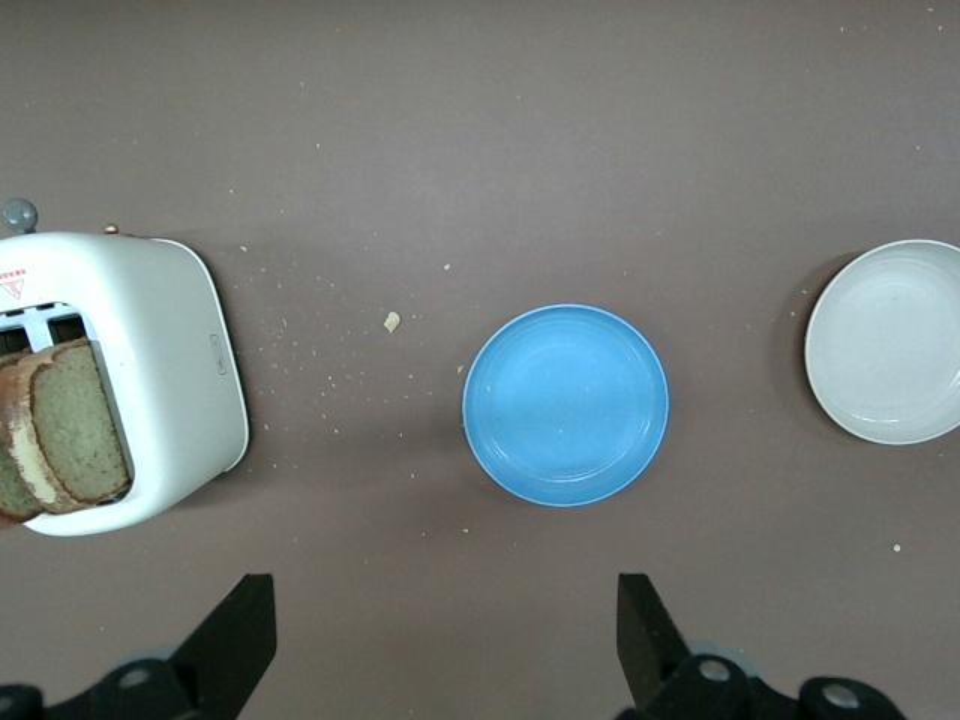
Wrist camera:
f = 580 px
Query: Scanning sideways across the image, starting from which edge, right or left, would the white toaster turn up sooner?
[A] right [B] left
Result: B
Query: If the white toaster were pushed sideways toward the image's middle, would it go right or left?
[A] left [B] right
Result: B
